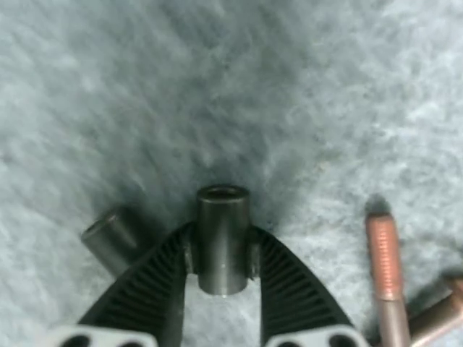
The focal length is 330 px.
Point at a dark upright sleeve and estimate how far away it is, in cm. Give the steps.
Location: (222, 216)
Edges: (217, 294), (226, 184)
Span in the image = sqrt((226 - 217)^2 + (294 - 184)^2) = 110 px
Actual span ≈ 3.6 cm
Depth = focal length * actual span / span in the image = 330 * 3.6 / 110 = 10.8 cm
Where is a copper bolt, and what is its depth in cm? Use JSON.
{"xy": [383, 259], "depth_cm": 11.1}
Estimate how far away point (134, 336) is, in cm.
7.2
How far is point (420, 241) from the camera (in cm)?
11.8
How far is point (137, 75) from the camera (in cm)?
10.3
